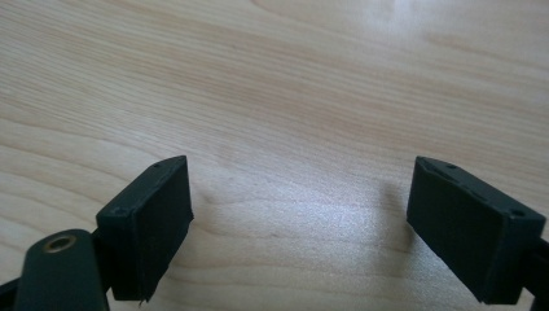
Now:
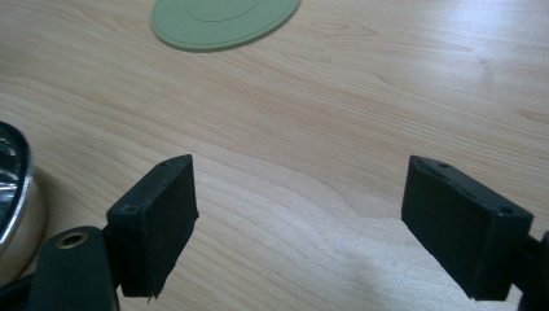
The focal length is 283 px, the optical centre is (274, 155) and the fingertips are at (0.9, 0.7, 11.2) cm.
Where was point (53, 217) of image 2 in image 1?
out of view
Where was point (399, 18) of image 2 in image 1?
out of view
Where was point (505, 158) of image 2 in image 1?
[405, 98]
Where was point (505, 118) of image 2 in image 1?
[407, 44]
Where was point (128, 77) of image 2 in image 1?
out of view
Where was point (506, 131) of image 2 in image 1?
[407, 62]
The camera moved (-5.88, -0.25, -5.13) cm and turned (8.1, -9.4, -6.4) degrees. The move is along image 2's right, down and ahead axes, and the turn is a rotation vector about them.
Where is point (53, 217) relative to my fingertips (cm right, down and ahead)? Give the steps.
In image 1: out of view, so can't triangulate
Depth ≈ 18.8 cm
Right of the camera = (x − centre x) × depth / focal length = (53 − 274) × 18.8 / 283 = -14.7 cm
Down from the camera = (y − centre y) × depth / focal length = (217 − 155) × 18.8 / 283 = 4.1 cm
Offset = (right, down, depth) − fingertips = (-14.7, 4.1, 18.8) − (0.9, 0.7, 11.2) = (-15.6, 3.4, 7.6) cm
Between the fingers? no
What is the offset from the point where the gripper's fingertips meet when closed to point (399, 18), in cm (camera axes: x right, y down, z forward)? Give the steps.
In image 1: out of view, so can't triangulate
Depth ≈ 24.5 cm
Right of the camera ≈ 11.0 cm
Down from the camera ≈ -11.9 cm
Offset = (right, down, depth) − fingertips = (11.0, -11.9, 24.5) − (0.9, 0.7, 11.2) = (10.1, -12.6, 13.3) cm
Between the fingers? no
